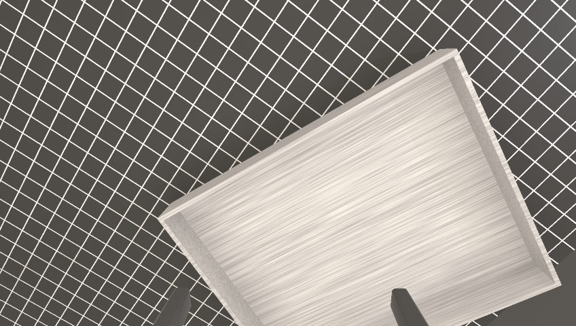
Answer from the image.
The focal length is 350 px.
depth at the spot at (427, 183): 10.8 inches
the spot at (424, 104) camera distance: 10.1 inches
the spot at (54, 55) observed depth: 10.4 inches
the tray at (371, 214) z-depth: 11.3 inches
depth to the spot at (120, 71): 10.4 inches
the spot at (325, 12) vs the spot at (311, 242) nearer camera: The spot at (325, 12)
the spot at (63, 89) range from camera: 10.7 inches
